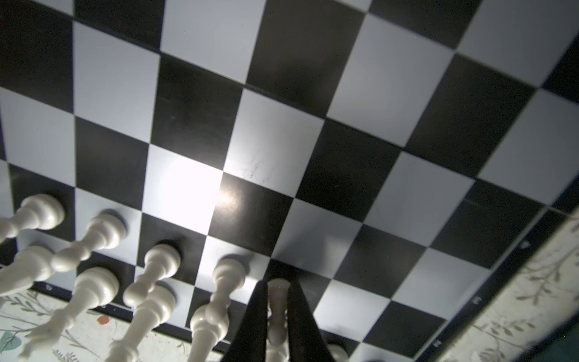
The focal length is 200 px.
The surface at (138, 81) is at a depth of 76 mm.
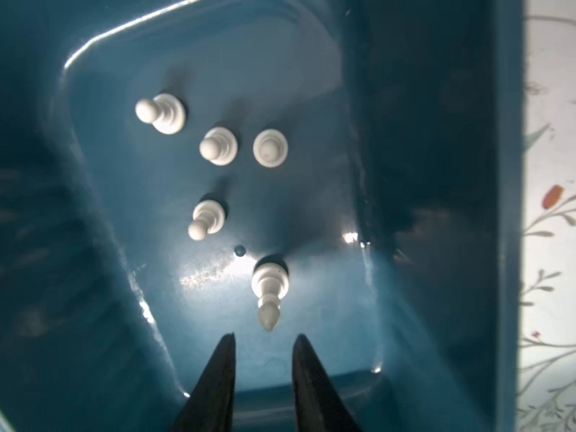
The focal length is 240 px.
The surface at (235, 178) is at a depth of 116 mm.
